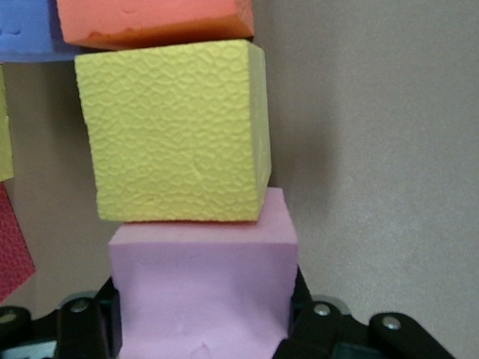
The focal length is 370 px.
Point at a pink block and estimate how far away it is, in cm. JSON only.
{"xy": [206, 288], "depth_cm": 12.8}
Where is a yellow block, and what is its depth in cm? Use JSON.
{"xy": [177, 119], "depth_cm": 12.0}
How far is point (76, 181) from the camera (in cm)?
20.2
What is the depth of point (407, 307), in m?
0.184
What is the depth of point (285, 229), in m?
0.129
